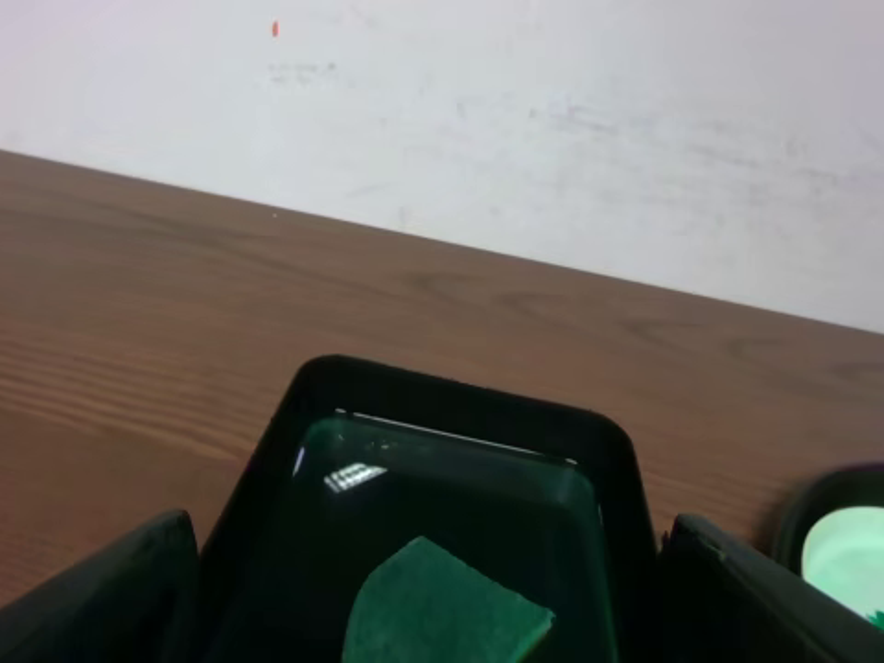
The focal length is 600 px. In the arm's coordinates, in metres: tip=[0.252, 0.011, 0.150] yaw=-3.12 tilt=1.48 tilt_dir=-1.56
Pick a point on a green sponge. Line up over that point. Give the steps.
Green sponge: at (442, 612)
Spot straight below the gripper: below the picture
Error right in the picture ≈ 0.032 m
Error up in the picture ≈ 0.081 m
Picture right, in the arm's axes = (cos(yaw), sin(yaw)) = (cos(-3.12), sin(-3.12)) = (-1.000, -0.022)
Picture up, in the arm's axes = (-sin(yaw), cos(yaw)) = (0.022, -1.000)
Move = error right × picture right + error up × picture up = 0.032 × (-1.000, -0.022) + 0.081 × (0.022, -1.000) = (-0.030, -0.082) m
Goal = tip + move = (0.252, 0.011) + (-0.030, -0.082) = (0.222, -0.071) m
Distance to move = √((-0.030)² + (-0.082)²) = 0.087 m
Lined up already (within 0.02 m)? 0.087 ≥ 0.02, so no
